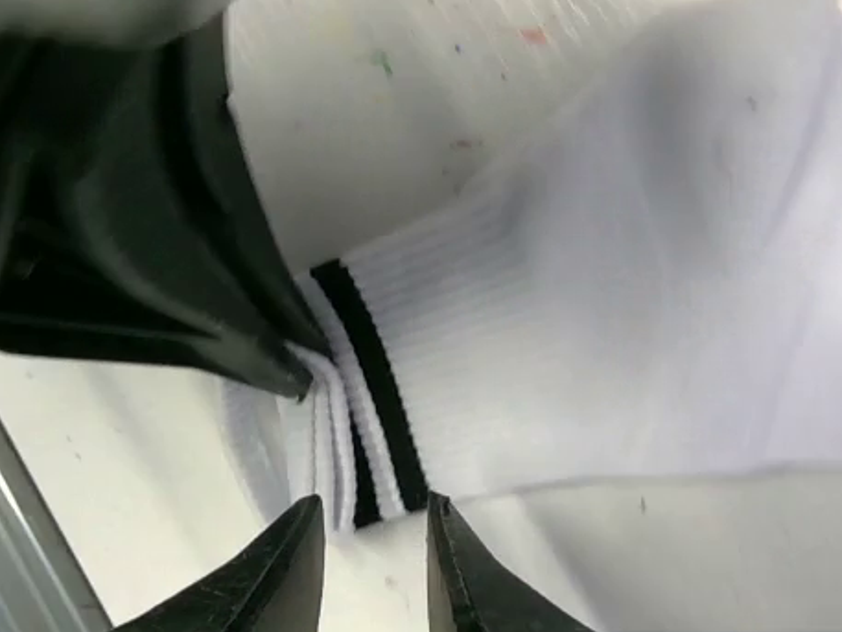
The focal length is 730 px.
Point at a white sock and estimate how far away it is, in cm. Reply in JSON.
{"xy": [712, 279], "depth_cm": 15.7}
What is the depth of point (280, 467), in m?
0.221
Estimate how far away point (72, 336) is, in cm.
16.6
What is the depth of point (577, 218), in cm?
16.7
